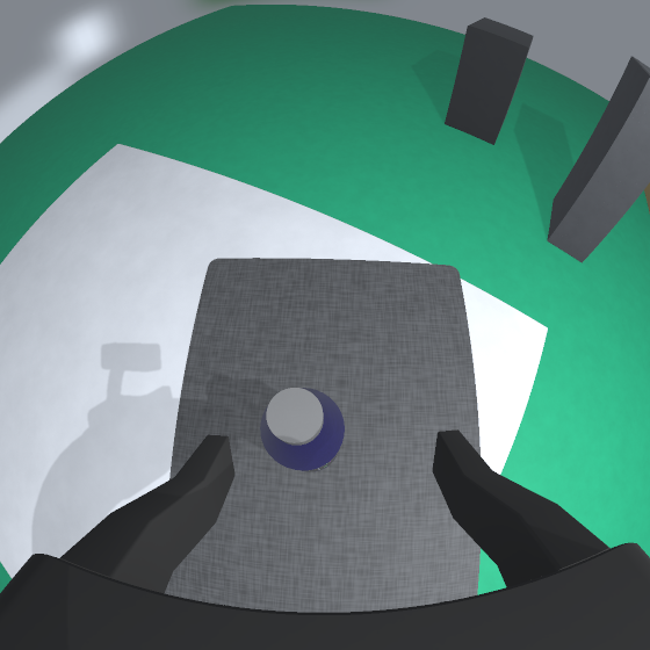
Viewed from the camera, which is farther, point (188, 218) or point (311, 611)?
point (188, 218)

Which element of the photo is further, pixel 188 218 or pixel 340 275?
pixel 188 218

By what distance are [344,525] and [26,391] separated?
0.463 metres

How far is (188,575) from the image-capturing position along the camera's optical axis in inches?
10.24

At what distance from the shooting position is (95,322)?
390 mm

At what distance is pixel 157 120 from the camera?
173.3cm

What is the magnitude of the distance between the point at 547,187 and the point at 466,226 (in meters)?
0.695

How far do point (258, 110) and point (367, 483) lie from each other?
202.9 centimetres

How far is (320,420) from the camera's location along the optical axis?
17.0cm

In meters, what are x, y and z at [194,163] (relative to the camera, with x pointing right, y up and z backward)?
(-0.658, 0.816, -1.477)

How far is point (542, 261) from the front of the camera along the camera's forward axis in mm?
1195

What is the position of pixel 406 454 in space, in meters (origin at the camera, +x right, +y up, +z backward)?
(0.083, -0.131, -0.317)

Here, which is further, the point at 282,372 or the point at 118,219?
the point at 118,219

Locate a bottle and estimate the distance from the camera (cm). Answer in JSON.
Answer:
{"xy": [301, 426], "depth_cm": 16.9}

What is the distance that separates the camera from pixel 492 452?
1.037 ft

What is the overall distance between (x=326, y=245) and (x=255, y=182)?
3.708 feet

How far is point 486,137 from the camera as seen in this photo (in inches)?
60.37

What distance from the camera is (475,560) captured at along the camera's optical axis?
264 mm
